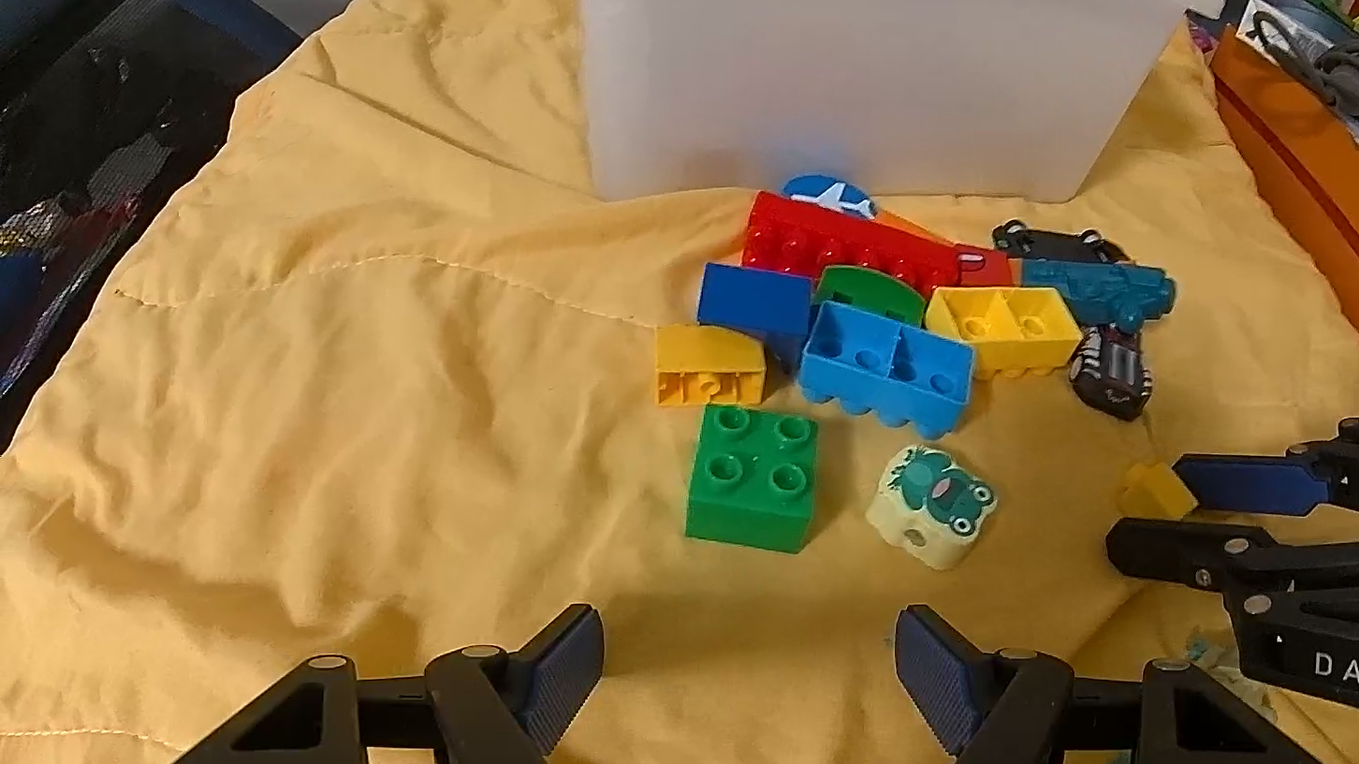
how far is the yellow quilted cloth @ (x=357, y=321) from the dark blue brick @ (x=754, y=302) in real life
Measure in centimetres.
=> 12.8
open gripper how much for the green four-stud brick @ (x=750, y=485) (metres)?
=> 0.030
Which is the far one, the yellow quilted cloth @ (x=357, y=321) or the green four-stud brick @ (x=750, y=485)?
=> yellow quilted cloth
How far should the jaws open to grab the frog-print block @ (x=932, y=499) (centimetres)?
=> 2.9
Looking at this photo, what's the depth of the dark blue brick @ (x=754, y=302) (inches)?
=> 7.3
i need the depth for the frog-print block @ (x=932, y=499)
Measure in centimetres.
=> 17.3
